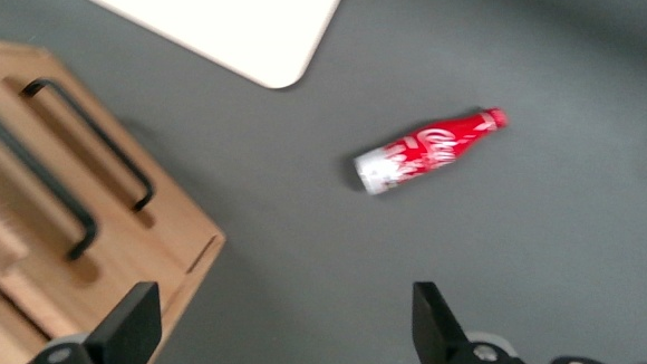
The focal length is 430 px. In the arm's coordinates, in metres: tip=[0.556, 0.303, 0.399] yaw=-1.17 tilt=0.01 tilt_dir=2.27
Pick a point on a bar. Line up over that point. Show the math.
Bar: pixel (38, 171)
Spot straight below the gripper: (305, 141)
Error right in the picture ≈ -0.188 m
Error up in the picture ≈ 0.016 m (as if seen from straight overhead; perspective puts the point's pixel below the landing spot)
Picture right, in the arm's axes = (cos(yaw), sin(yaw)) = (cos(-1.17), sin(-1.17)) = (0.390, -0.921)
Picture up, in the arm's axes = (-sin(yaw), cos(yaw)) = (0.921, 0.390)
Move = error right × picture right + error up × picture up = -0.188 × (0.390, -0.921) + 0.016 × (0.921, 0.390) = (-0.059, 0.179) m
New position = tip + move = (0.556, 0.303) + (-0.059, 0.179) = (0.497, 0.482) m
Length of the move = √((-0.059)² + 0.179²) = 0.188 m
Lined up before moving (within 0.02 m)? 0.188 ≥ 0.02, so no
